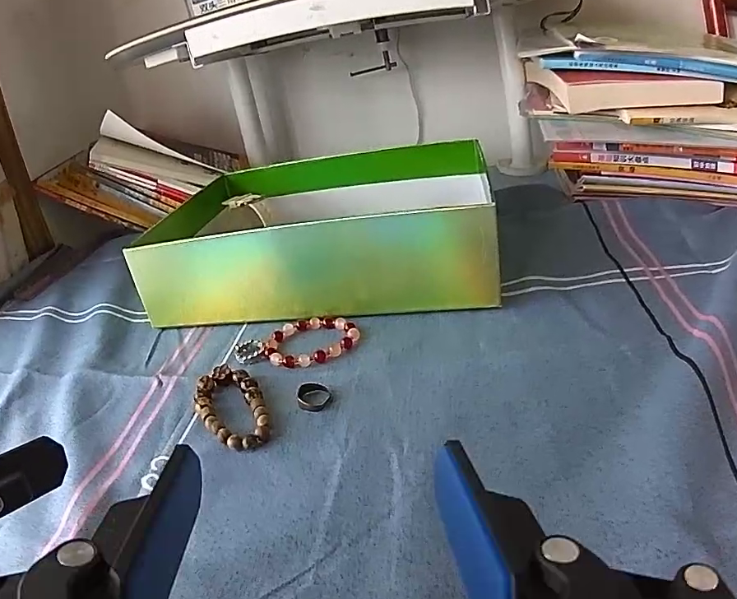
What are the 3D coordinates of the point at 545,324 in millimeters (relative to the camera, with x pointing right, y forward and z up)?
(115, 314, -15)

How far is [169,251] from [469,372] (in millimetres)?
228

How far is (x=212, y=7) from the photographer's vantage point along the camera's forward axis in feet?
1.607

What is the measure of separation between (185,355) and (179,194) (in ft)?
1.060

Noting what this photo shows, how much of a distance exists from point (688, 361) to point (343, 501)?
0.680 ft

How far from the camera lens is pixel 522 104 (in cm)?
49.2

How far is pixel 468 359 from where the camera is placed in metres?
0.296

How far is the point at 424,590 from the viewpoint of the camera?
170mm

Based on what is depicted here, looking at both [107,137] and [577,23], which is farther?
[107,137]

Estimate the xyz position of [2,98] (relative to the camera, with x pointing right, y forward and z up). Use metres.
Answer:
(-0.487, 0.515, 0.284)

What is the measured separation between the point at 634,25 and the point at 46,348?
0.780m

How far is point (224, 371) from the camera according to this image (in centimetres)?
31.2

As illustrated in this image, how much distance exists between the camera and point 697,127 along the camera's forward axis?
389 millimetres

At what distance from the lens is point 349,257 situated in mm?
336

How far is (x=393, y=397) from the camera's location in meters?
0.277

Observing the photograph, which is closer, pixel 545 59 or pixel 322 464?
pixel 322 464

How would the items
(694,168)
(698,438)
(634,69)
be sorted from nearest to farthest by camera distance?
(698,438) → (634,69) → (694,168)

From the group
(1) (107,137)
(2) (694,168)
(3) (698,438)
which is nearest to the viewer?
(3) (698,438)

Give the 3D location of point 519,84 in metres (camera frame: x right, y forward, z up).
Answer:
(0.190, 0.568, 0.265)

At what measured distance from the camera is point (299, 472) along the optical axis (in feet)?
0.775

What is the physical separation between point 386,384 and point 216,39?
0.323 m

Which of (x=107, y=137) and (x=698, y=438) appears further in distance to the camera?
(x=107, y=137)

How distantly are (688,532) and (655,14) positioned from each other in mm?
688
